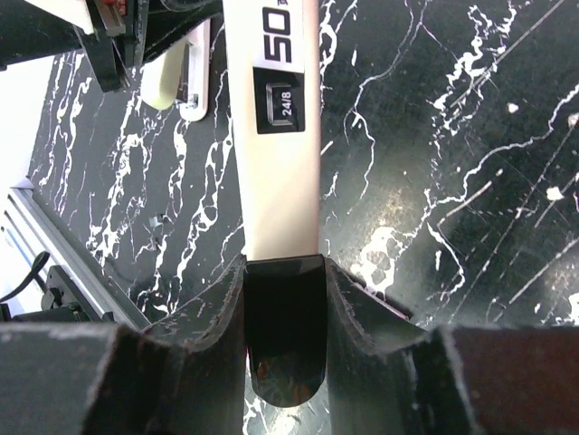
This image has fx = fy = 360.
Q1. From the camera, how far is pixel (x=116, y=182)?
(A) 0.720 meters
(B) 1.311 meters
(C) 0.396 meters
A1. (C)

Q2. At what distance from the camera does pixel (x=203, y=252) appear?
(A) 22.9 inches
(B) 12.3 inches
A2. (B)

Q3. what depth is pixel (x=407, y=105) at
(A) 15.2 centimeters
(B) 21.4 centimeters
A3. (B)

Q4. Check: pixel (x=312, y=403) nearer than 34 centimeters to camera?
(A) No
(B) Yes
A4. (B)

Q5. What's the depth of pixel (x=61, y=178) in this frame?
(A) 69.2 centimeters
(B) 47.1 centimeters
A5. (B)

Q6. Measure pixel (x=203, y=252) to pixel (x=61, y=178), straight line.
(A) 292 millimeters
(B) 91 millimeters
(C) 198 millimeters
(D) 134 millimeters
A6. (A)

